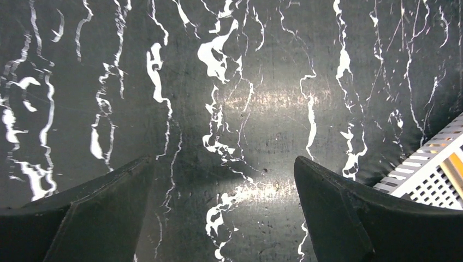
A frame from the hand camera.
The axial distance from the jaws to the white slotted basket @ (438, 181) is 3.1 cm.
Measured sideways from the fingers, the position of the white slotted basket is 21.6 cm to the right.
